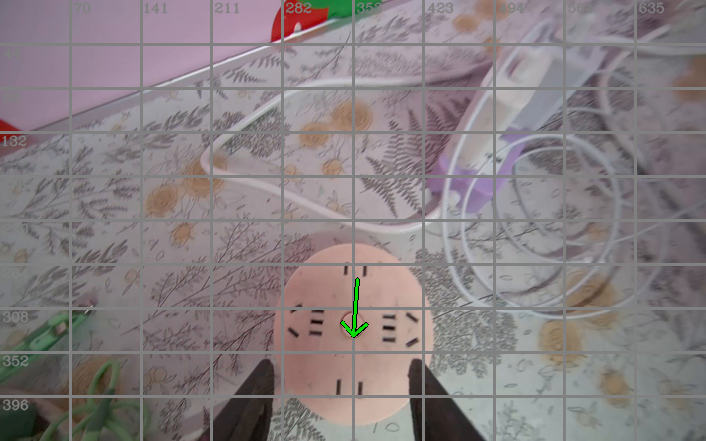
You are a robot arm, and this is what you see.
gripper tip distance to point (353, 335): 5.0 centimetres.
